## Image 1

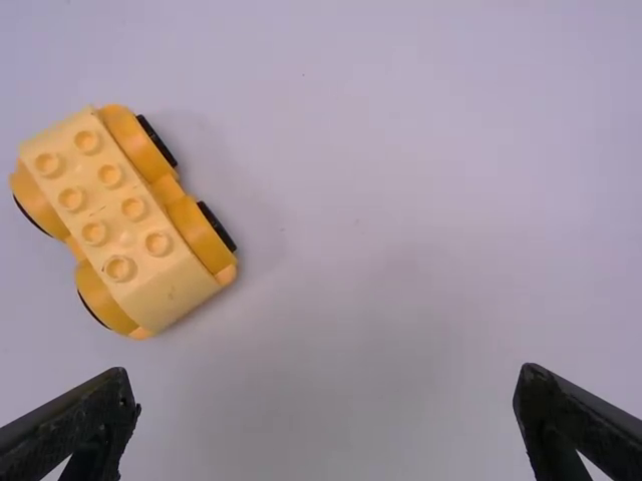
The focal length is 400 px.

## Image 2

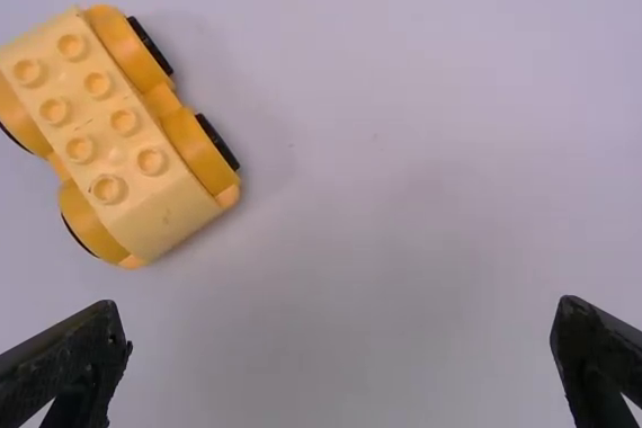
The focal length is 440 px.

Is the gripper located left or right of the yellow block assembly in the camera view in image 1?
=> right
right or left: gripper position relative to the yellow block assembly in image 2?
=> right
